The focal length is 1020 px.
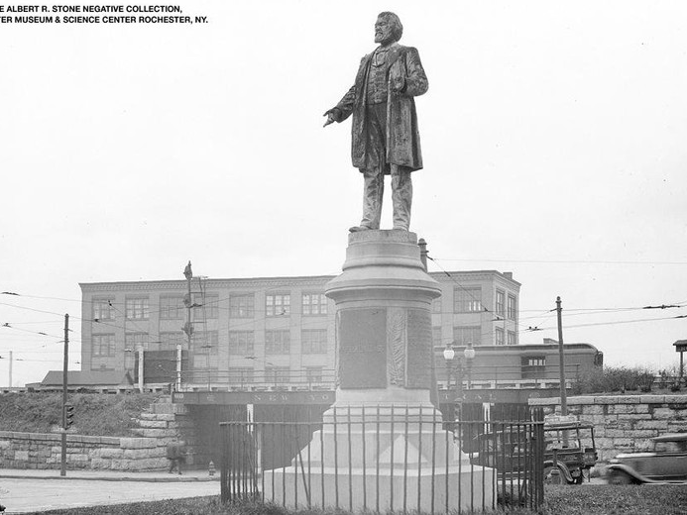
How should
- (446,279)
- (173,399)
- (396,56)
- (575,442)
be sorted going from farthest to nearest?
(446,279), (173,399), (575,442), (396,56)

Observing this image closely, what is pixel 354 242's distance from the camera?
1359 centimetres

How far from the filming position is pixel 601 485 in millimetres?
17589

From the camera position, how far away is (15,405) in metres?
50.7

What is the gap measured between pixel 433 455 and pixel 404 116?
484cm

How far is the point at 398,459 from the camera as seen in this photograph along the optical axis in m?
12.0

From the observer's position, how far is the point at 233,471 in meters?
12.8

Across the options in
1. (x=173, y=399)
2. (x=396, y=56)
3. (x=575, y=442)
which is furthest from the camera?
(x=173, y=399)

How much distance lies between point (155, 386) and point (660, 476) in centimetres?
3607

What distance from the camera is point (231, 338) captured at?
71952 mm

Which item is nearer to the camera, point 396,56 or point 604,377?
point 396,56

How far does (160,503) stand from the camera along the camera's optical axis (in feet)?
48.6

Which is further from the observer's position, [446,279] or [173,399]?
[446,279]

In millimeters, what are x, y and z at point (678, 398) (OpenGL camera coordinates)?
(11225, -4732, -34142)

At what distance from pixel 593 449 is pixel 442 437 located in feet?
69.0

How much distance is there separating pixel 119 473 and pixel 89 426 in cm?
622

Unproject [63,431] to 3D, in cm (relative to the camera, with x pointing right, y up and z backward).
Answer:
(-1171, -729, -4274)

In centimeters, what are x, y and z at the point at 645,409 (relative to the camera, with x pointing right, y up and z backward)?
(1032, -520, -3480)

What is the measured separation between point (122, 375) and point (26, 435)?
18977mm

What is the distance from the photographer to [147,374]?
62.1 m

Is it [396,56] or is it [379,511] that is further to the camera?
[396,56]

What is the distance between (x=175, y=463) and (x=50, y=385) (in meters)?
17.8

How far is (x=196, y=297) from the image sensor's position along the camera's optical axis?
73.0 m
